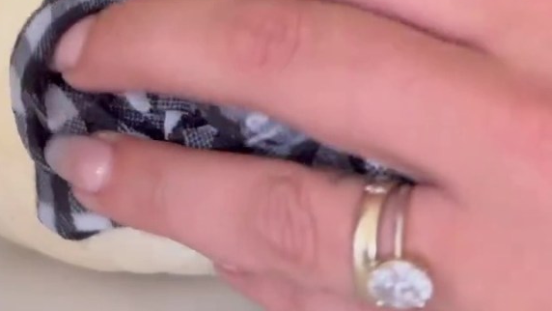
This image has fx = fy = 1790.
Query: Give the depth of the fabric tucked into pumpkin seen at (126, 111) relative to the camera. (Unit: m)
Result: Looks like 0.377 metres.
